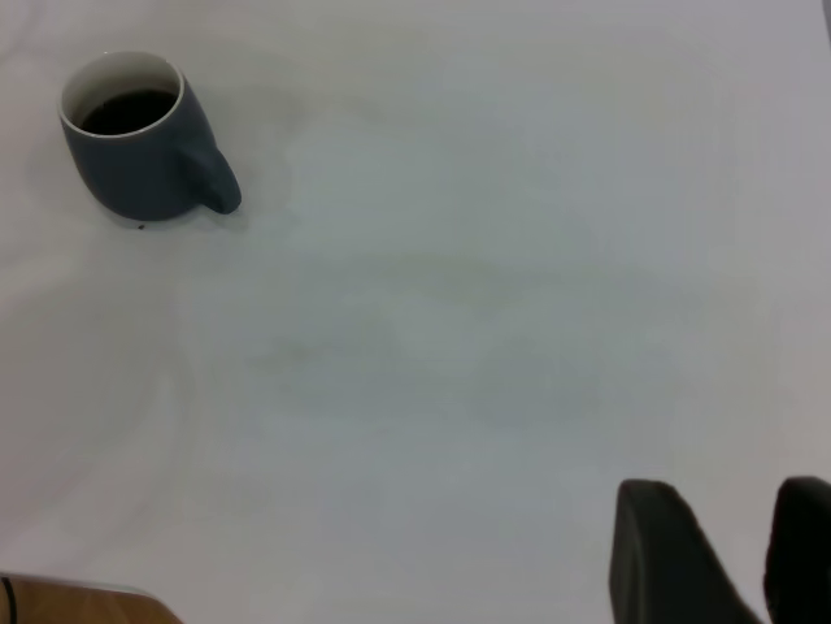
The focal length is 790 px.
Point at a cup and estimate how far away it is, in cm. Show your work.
Pixel: (148, 156)
Edge pixels: (80, 175), (204, 115)
Size in pixels = sqrt((204 - 80)^2 + (175 - 115)^2) = 138 px
True size: about 9.5 cm
Distance from the camera = focal length * true size / size in pixels = 790 * 9.5 / 138 = 54.4 cm
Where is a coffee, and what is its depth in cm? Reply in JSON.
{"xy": [125, 113], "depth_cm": 56.7}
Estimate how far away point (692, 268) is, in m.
0.56
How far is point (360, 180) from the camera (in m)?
0.60
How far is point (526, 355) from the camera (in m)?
0.53
